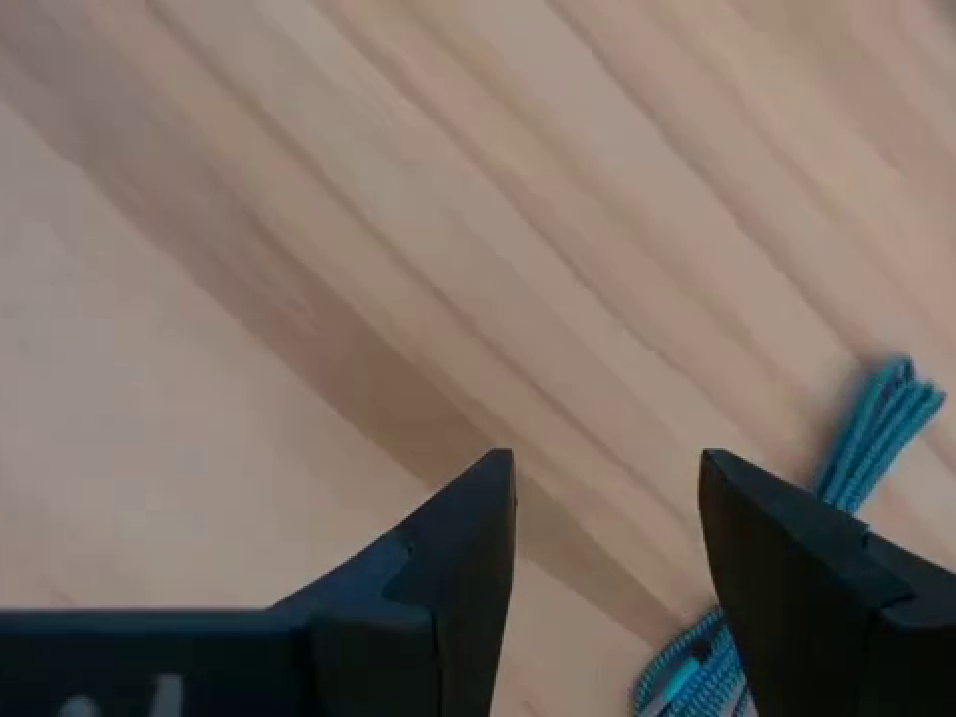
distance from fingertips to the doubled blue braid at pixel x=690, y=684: 7 inches
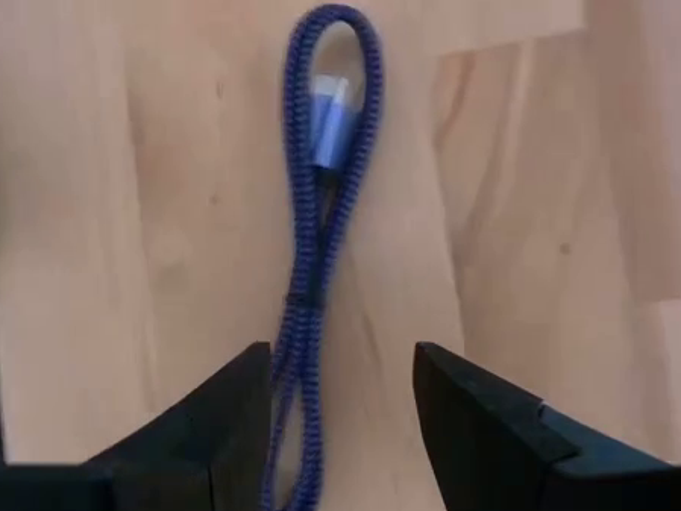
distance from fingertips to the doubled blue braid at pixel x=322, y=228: 2 inches
